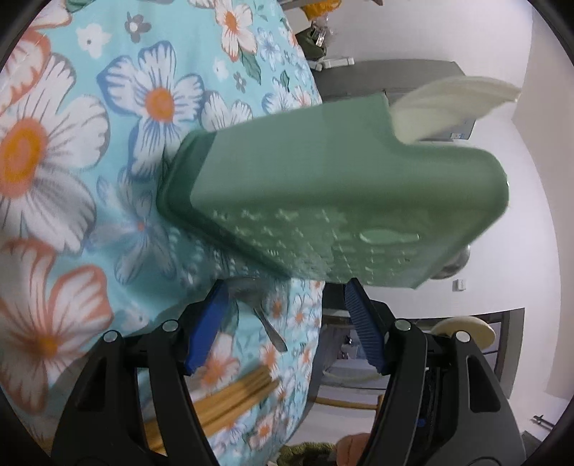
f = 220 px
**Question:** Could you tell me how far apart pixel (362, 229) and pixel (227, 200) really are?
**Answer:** roughly 5.5 cm

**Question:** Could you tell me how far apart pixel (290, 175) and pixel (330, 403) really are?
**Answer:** roughly 95.3 cm

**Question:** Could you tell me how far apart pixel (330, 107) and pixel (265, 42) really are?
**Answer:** roughly 14.5 cm

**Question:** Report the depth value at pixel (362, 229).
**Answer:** roughly 8.4 cm

